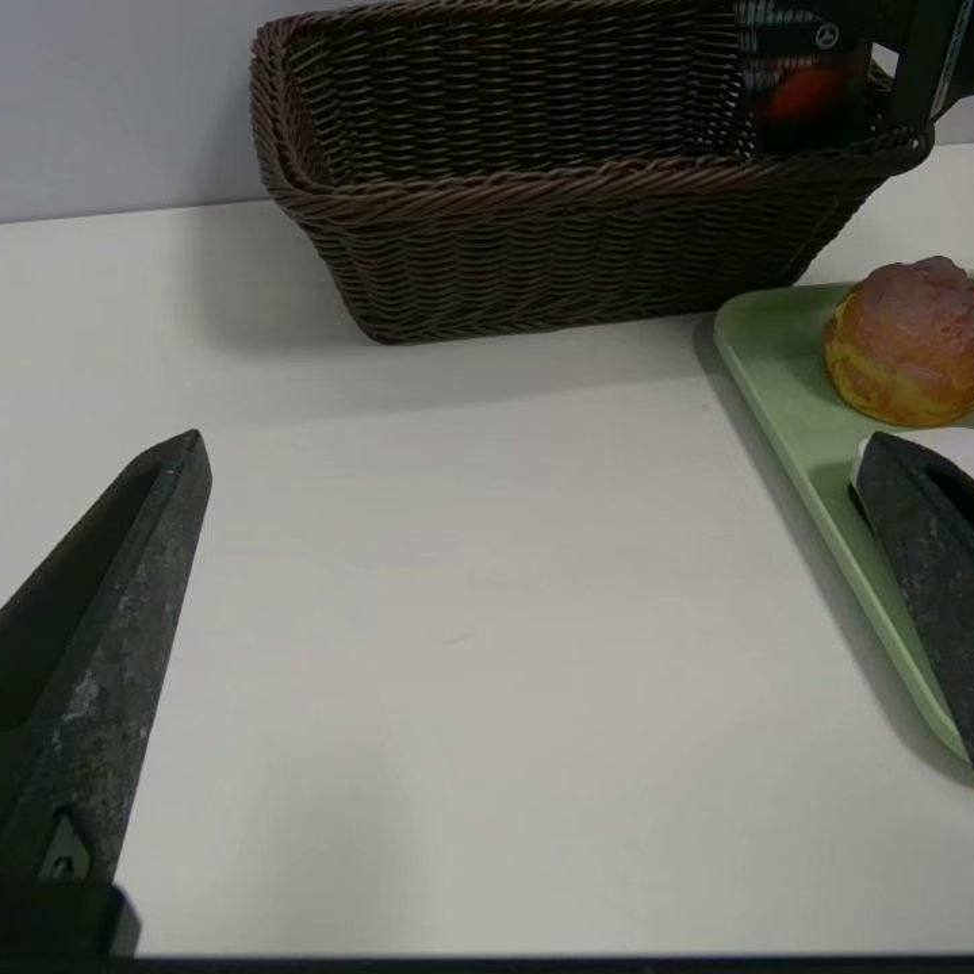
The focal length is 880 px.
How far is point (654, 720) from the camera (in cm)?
29.3
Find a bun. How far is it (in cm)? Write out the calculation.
Position in the image: (917, 336)
Edges: (870, 415), (964, 272)
Size in pixels = √((964 - 870)² + (415 - 272)²) = 171 px
Physical size ≈ 6.8 cm
Distance from the camera = focal length · physical size / size in pixels = 880 · 6.8 / 171 = 35.0 cm
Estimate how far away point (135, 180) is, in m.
0.520
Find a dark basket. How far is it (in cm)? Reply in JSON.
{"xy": [610, 232], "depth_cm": 38.2}
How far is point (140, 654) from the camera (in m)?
0.093
